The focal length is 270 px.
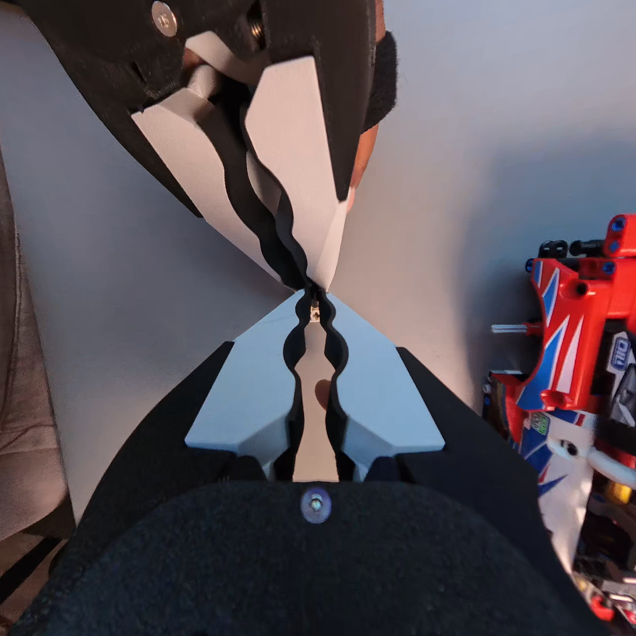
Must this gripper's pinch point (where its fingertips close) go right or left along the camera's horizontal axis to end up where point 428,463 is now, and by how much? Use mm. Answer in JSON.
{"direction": "right", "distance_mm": 25}

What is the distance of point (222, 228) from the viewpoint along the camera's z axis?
11.9cm

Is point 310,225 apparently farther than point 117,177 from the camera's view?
No

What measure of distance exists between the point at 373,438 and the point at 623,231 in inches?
4.70

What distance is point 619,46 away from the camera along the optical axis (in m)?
0.121

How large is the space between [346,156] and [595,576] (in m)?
0.201

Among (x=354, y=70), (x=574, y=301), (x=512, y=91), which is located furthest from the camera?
(x=512, y=91)

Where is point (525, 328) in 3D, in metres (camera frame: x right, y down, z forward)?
(0.106, 0.005, 0.135)

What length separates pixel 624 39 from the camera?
0.394 ft

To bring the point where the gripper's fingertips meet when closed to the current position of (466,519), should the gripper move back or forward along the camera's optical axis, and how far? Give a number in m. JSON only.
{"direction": "back", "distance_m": 0.105}

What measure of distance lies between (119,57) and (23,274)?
190 mm

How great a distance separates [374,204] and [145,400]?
0.205m

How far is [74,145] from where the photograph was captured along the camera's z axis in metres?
0.159

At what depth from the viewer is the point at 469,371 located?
162mm

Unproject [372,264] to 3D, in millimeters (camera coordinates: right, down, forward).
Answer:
(32, -31, 155)

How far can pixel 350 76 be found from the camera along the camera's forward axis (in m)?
0.068

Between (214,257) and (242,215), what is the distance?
6.2 cm

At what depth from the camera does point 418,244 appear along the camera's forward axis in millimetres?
150

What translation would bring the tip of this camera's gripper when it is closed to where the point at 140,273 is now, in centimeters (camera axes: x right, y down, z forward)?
(-11.5, -1.5, 2.0)

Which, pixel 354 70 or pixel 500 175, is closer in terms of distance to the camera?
pixel 354 70

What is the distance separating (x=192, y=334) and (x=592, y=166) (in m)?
0.241

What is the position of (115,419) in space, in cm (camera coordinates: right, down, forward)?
(-15.3, 7.6, 20.1)

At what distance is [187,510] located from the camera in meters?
0.049

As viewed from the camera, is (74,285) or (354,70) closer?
(354,70)

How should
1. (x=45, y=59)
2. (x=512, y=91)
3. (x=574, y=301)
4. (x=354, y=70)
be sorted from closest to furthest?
(x=354, y=70), (x=574, y=301), (x=512, y=91), (x=45, y=59)

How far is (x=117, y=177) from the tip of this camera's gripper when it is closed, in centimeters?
14.0

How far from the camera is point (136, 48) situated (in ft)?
0.229
